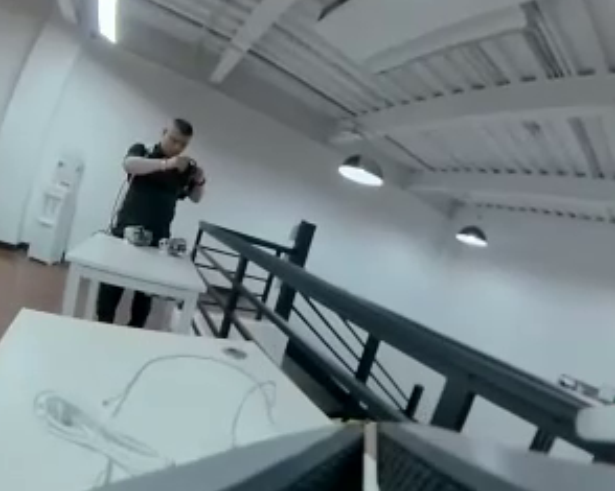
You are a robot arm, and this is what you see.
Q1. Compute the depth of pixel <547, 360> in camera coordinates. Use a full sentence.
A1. Pixel <547, 360> appears at a camera distance of 141.7 inches.

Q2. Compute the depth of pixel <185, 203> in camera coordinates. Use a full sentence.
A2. Pixel <185, 203> appears at a camera distance of 139.1 inches.

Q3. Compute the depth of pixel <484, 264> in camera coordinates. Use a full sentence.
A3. Pixel <484, 264> appears at a camera distance of 189.7 inches.

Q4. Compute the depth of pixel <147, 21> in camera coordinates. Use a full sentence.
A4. Pixel <147, 21> appears at a camera distance of 116.1 inches.

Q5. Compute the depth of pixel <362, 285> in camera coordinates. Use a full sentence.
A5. Pixel <362, 285> appears at a camera distance of 185.8 inches.

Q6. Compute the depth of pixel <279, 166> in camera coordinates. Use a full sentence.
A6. Pixel <279, 166> appears at a camera distance of 155.2 inches.

